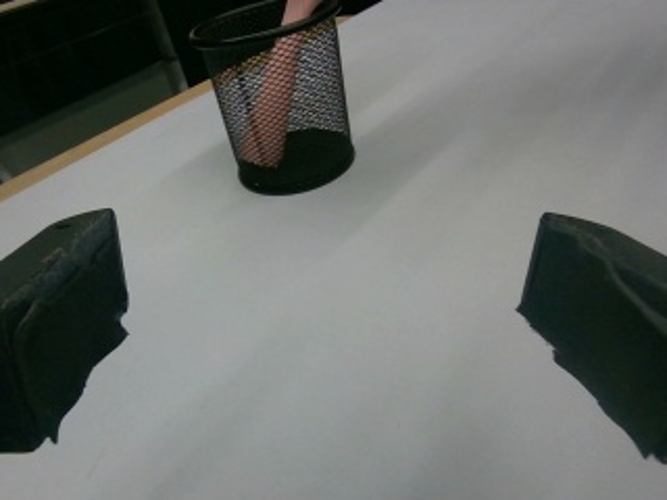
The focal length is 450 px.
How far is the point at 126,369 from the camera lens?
0.648ft

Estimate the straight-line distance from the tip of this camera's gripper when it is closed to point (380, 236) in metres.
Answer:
0.14

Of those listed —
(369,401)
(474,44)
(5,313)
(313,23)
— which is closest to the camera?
(5,313)

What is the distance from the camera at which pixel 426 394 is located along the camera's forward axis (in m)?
0.17

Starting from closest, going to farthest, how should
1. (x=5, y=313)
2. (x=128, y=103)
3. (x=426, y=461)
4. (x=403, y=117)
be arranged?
(x=5, y=313) < (x=426, y=461) < (x=403, y=117) < (x=128, y=103)

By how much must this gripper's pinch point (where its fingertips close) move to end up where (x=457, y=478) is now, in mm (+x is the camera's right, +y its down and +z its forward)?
(39, 70, 33)

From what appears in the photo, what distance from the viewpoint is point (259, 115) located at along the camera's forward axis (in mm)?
262

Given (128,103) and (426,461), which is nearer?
(426,461)

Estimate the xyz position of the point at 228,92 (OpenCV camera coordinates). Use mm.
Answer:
(-61, -91, 258)

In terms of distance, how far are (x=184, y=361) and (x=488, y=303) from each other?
0.444ft

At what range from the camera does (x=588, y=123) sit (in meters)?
0.31

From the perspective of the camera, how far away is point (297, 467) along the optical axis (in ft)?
0.50

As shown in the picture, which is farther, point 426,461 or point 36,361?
point 426,461

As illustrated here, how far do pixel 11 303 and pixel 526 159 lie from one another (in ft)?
0.93

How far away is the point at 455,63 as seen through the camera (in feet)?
1.40

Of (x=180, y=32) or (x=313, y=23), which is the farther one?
(x=180, y=32)

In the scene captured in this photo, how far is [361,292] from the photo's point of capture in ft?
0.71

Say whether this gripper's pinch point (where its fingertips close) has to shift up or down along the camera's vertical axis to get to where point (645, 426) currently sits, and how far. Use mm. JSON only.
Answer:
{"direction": "down", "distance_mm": 25}

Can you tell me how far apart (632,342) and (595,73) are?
36.0 centimetres

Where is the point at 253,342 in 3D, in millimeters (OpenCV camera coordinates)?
(-36, 42, 200)

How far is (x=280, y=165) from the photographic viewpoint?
284 mm

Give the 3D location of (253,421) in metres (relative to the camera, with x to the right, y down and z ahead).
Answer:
(-0.031, 0.065, 0.169)

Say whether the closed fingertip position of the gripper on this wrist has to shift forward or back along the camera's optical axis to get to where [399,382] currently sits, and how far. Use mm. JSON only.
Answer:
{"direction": "forward", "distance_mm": 63}

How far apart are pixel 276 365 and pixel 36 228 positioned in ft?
0.79

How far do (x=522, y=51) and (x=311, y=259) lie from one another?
318 millimetres

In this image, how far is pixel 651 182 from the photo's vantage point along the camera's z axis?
25.1 cm
